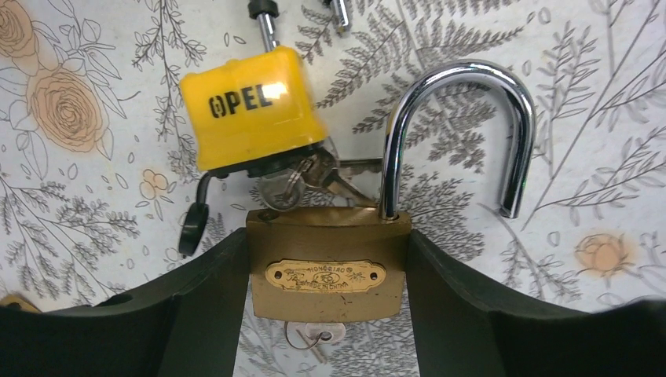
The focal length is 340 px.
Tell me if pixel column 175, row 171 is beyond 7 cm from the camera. yes
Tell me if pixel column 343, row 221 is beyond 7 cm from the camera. yes
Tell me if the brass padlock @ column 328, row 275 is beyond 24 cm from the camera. no
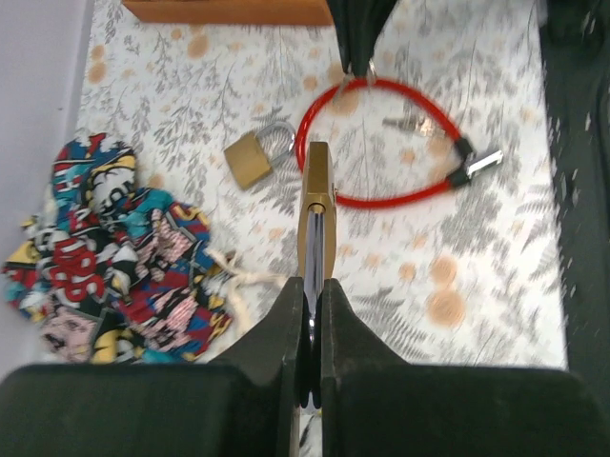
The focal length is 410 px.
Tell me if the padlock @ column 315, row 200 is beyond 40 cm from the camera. no
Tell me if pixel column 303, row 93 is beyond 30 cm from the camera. yes
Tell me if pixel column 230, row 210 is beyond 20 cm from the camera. yes
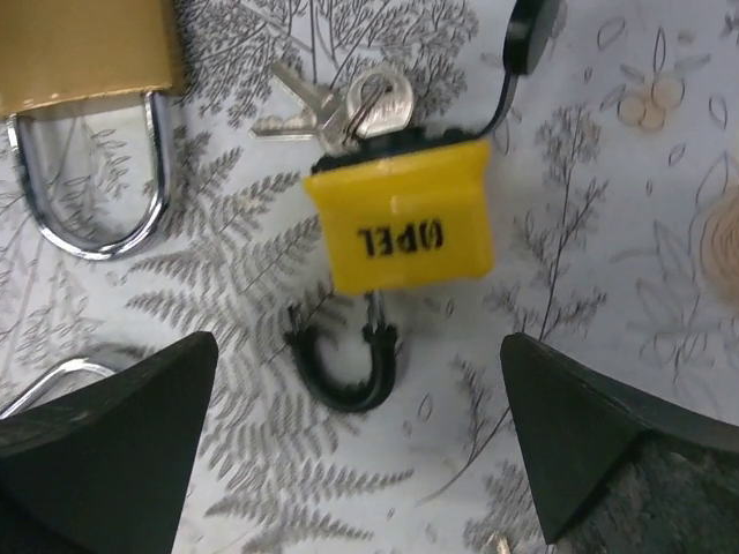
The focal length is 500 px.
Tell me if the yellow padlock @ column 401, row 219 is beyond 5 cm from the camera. yes
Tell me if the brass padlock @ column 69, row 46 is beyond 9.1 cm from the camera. yes
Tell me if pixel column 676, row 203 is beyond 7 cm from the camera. yes
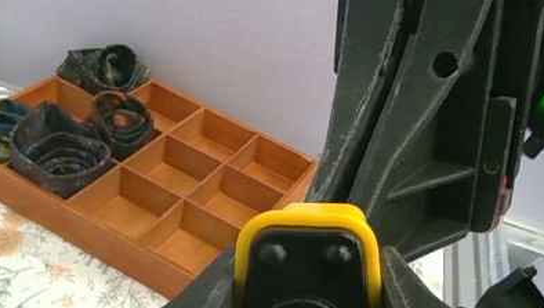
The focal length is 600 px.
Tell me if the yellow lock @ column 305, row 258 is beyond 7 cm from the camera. yes
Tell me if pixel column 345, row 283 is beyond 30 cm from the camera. no
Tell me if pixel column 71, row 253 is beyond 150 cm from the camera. no
